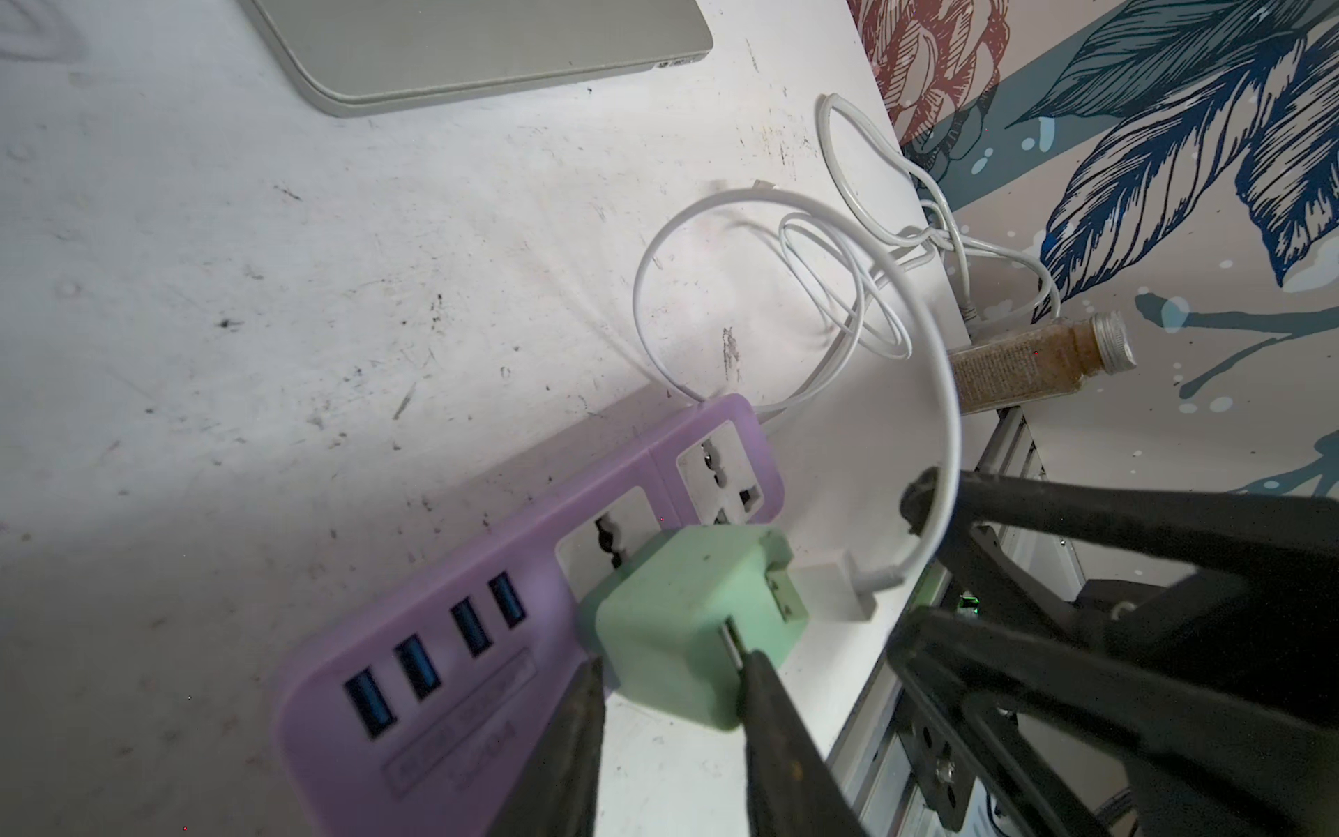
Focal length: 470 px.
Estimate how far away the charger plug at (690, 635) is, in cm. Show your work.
Actual size ≈ 5.1 cm
Endpoints: (623, 692), (791, 552)
Apparent size = √((791 - 623)² + (692 - 552)²) = 219 px
Depth = focal length × actual size / apparent size = 470 × 5.1 / 219 = 10.9 cm
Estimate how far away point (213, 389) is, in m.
0.110
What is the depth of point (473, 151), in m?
0.166
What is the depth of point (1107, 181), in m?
0.427
